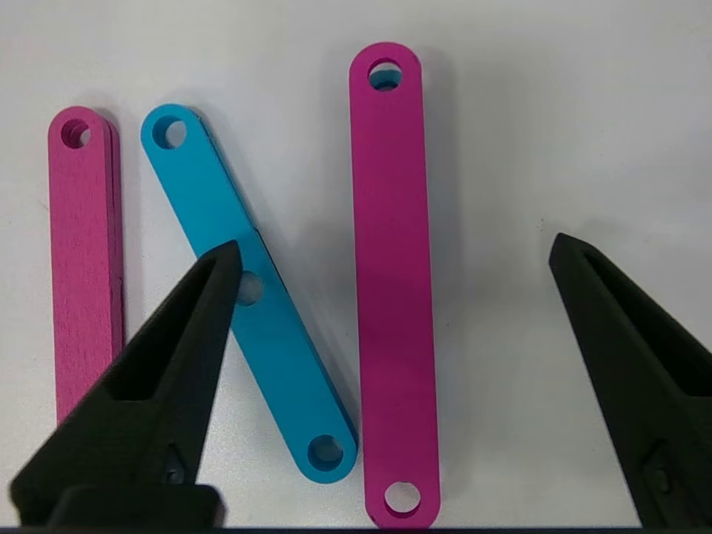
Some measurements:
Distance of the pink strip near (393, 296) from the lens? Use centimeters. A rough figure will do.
Around 13 cm.
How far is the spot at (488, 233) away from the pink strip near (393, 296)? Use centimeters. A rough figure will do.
Around 3 cm.
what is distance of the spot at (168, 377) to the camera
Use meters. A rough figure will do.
Around 0.08 m.
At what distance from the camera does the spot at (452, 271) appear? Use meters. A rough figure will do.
Around 0.14 m.
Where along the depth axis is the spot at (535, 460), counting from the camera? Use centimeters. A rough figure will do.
Around 13 cm.
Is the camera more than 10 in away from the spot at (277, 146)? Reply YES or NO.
NO.
